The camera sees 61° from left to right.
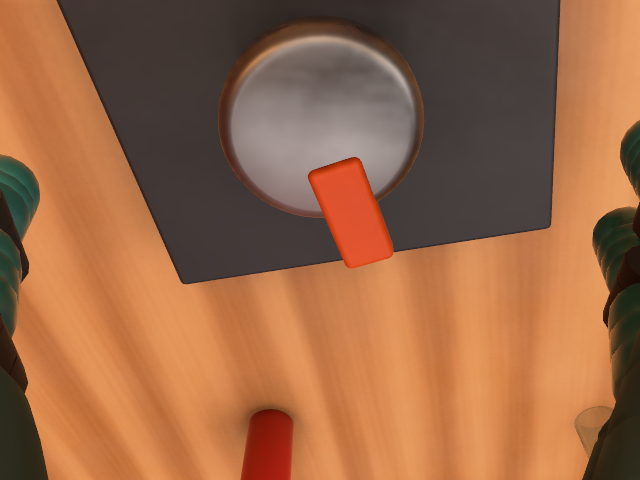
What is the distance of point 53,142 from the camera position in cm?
21.7

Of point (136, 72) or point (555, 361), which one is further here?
point (555, 361)

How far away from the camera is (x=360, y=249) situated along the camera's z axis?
146 millimetres

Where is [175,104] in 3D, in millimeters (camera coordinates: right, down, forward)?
(-45, -42, 171)

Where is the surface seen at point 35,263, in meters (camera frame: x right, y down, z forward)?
(-0.131, 0.011, 0.251)

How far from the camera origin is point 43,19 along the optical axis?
7.51 inches

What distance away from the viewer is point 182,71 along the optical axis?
16.5 centimetres

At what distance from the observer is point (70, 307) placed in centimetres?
26.6

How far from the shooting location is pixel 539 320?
10.51 inches

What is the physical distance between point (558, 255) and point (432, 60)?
0.413ft

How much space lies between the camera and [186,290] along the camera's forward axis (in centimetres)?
25.9

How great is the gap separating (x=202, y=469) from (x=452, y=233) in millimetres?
238

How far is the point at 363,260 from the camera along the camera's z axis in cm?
14.8

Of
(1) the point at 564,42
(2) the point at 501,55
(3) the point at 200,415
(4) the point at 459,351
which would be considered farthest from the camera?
(3) the point at 200,415

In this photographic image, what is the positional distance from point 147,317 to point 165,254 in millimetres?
41

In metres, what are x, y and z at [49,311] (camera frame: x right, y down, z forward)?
(-0.132, 0.035, 0.268)

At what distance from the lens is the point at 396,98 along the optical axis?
12.5 centimetres

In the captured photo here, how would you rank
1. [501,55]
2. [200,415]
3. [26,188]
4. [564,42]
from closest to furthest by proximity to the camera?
[26,188] → [501,55] → [564,42] → [200,415]

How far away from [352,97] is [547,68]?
0.074 meters

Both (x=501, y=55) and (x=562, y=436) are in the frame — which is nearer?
(x=501, y=55)

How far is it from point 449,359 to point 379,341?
0.039 m

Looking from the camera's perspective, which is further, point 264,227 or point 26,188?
point 264,227

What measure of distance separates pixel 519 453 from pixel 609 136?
204 mm
